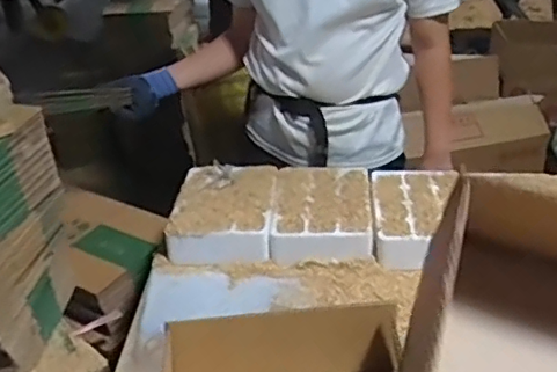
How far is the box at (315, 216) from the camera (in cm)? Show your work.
Edges: (271, 218), (372, 218)
Actual size: about 19.6 cm
Size in the image = 372 - 271 = 101 px
Focal length: about 650 px
Distance from the camera = focal length * actual size / size in the image = 650 * 19.6 / 101 = 126.1 cm
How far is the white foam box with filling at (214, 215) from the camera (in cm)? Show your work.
Edges: (168, 218), (270, 218)
Actual size: about 19.5 cm
Size in the image = 270 - 168 = 102 px
Distance from the camera = focal length * actual size / size in the image = 650 * 19.5 / 102 = 124.3 cm
